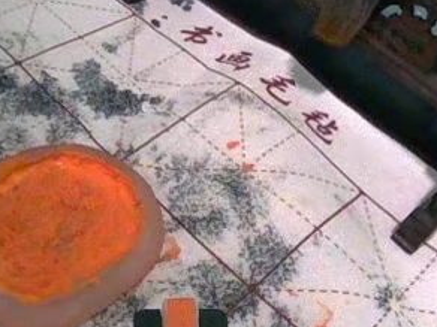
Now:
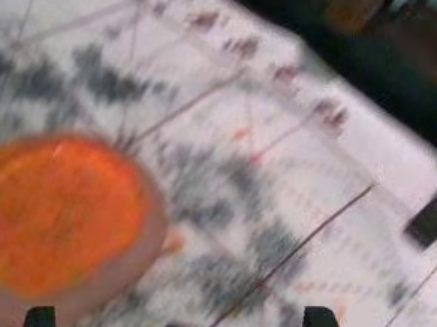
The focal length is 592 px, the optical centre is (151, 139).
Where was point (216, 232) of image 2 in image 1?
[211, 239]
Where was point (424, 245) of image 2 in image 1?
[410, 249]
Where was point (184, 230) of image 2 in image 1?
[180, 238]
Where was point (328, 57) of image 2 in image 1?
[318, 69]
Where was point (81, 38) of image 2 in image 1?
[80, 54]
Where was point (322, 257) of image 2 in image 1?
[312, 262]
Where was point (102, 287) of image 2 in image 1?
[103, 293]
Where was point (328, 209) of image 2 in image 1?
[318, 216]
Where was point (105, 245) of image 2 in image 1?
[105, 253]
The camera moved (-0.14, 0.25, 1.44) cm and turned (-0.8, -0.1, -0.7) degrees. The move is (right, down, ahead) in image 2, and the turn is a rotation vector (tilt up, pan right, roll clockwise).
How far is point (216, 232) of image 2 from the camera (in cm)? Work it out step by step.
In image 1: (211, 239)
Lens distortion: small
Without the rotation = (211, 239) rotated by (0.8, 0.1, 0.7) degrees = (211, 231)
Parallax in x = 211 - 216 = -5 px, too small to triangulate
Depth: about 28.9 cm
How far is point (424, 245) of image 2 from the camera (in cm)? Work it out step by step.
In image 1: (410, 249)
Lens distortion: small
Without the rotation = (410, 249) rotated by (0.8, 0.1, 0.7) degrees = (409, 244)
Parallax in x = 409 - 424 = -15 px
Pixels from centre = 409 - 151 = 258 px
Depth = (focal length * move right - pixels from centre * move ahead) / parallax = (592 * (-0.14) - 258 * 1.44) / (-15) = (-82.88 - 371.52) / (-15) = -454.4 / (-15) = 30.3 cm
